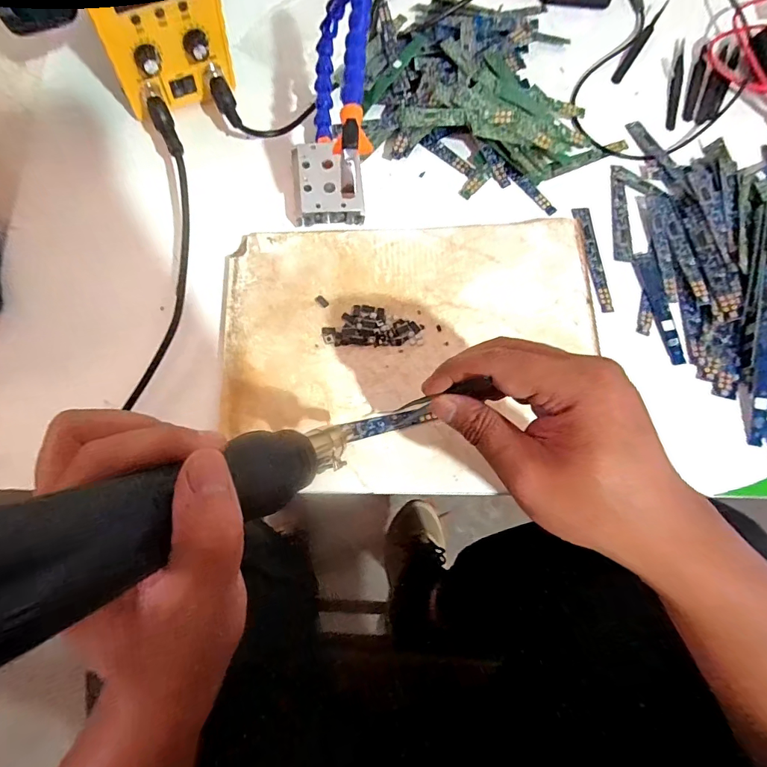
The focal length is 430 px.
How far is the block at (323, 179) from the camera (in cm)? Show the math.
Opposite edges: (328, 142), (328, 225)
Physical size ≈ 7.0 cm
Size in the image = 225 − 142 = 83 px
Depth = focal length × physical size / size in the image = 430 × 7.0 / 83 = 36.3 cm
